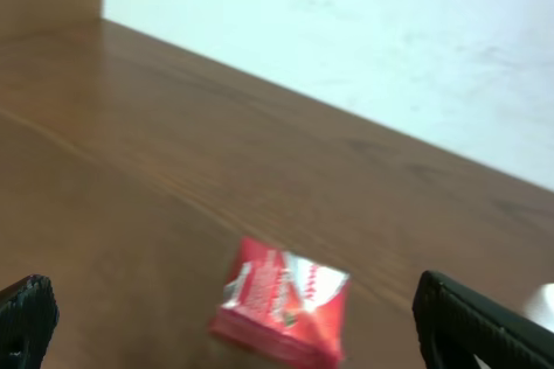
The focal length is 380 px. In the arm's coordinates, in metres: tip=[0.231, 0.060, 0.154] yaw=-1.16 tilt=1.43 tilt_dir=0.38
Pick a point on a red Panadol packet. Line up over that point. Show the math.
Red Panadol packet: pixel (282, 308)
Spot straight below the gripper: below the picture
Gap right in the picture ≈ 0.069 m
Gap up in the picture ≈ 0.091 m
Picture right, in the arm's axes = (cos(yaw), sin(yaw)) = (cos(-1.16), sin(-1.16)) = (0.399, -0.917)
Picture up, in the arm's axes = (-sin(yaw), cos(yaw)) = (0.917, 0.399)
Move = gap right × picture right + gap up × picture up = 0.069 × (0.399, -0.917) + 0.091 × (0.917, 0.399) = (0.111, -0.027) m
New position = tip + move = (0.231, 0.060) + (0.111, -0.027) = (0.342, 0.033) m
Length of the move = √(0.111² + (-0.027)²) = 0.114 m
Lined up before the move (within 0.02 m)? 0.114 ≥ 0.02, so no
